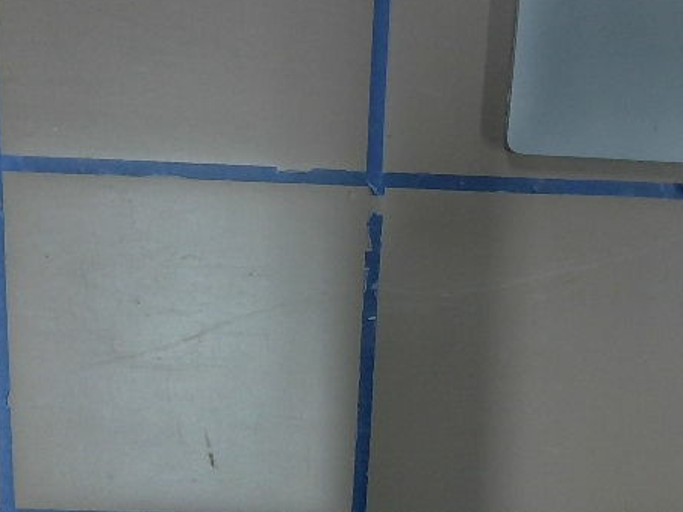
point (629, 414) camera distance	48.2 centimeters
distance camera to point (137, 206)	45.4 centimeters
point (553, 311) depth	47.0 centimeters
